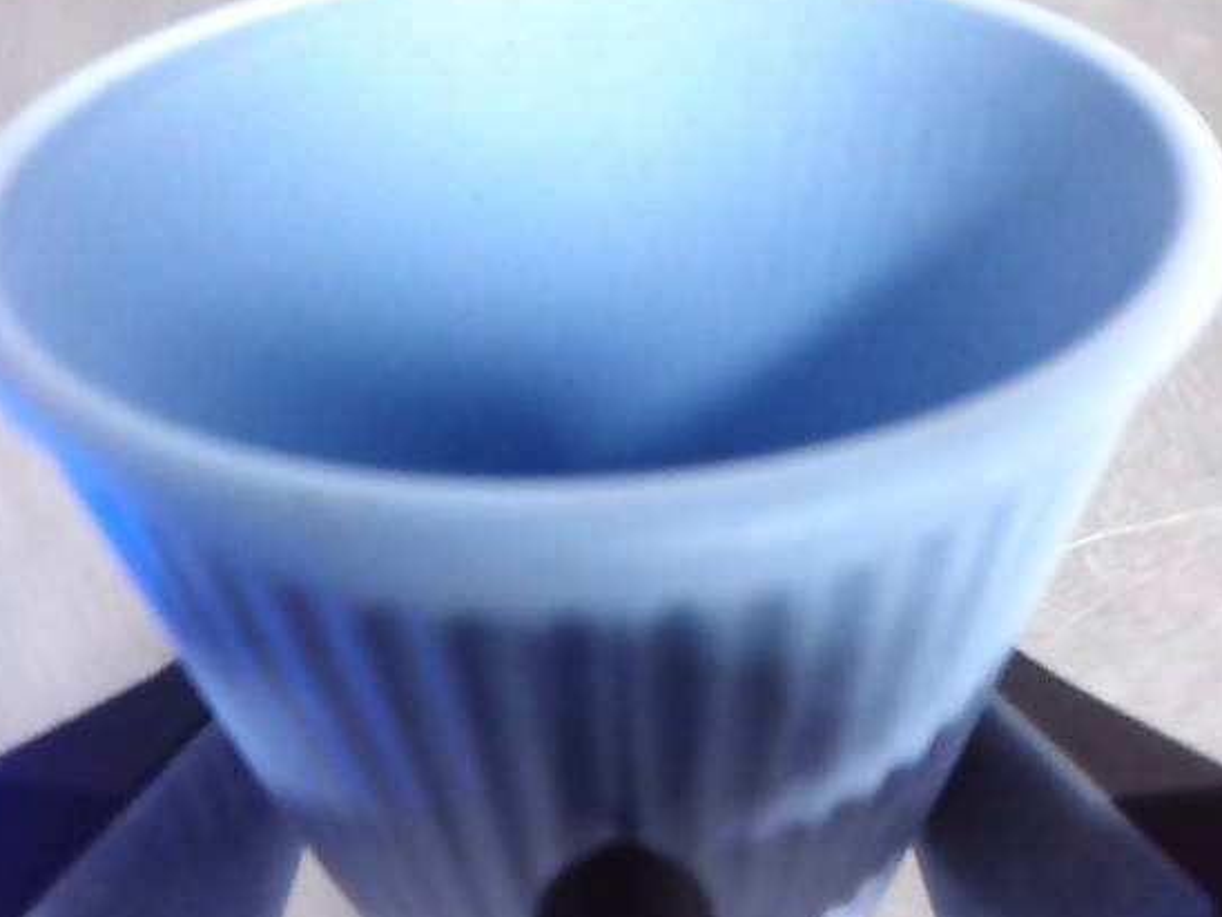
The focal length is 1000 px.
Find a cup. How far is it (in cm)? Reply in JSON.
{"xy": [592, 422], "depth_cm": 12.6}
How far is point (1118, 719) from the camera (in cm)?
8.2
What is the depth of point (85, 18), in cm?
20.2
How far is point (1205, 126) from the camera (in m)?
0.489
